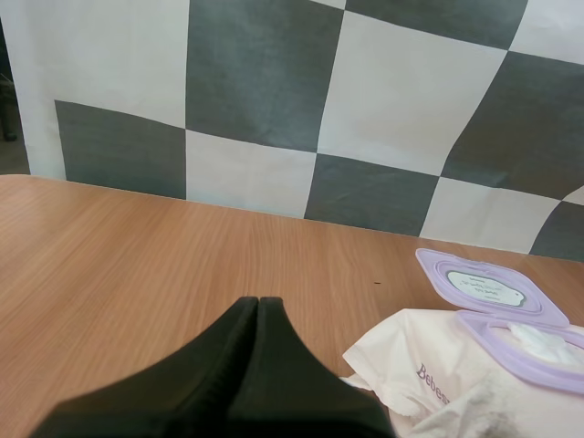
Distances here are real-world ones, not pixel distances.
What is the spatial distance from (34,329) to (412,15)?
1.344 feet

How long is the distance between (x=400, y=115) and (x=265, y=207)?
194 mm

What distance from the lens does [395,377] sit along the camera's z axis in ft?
0.725

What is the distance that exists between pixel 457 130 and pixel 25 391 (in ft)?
1.442

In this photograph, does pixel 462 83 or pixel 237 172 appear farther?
pixel 237 172

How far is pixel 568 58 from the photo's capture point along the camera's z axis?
0.328 m

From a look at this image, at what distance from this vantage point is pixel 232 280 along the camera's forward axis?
0.334m

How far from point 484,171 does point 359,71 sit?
19.3cm

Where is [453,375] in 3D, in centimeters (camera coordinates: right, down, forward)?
(8.9, 9.0, 20.1)

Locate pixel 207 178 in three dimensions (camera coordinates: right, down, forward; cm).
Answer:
(-11.3, -5.0, 43.9)

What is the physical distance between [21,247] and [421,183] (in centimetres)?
43.0

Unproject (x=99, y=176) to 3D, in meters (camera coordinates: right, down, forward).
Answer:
(-0.254, -0.053, 0.448)

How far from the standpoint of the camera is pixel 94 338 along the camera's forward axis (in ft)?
0.838

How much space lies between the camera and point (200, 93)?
39.1 cm

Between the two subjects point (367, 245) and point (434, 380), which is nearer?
point (434, 380)

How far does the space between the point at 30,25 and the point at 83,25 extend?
56 mm

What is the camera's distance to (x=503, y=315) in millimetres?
236

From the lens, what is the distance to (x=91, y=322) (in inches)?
10.54

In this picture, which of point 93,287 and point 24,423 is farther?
point 93,287

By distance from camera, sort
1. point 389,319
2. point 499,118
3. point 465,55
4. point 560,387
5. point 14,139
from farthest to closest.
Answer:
1. point 14,139
2. point 499,118
3. point 465,55
4. point 389,319
5. point 560,387

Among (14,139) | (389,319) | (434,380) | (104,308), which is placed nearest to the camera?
(434,380)

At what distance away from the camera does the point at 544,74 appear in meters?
0.338

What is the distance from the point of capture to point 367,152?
0.425 m
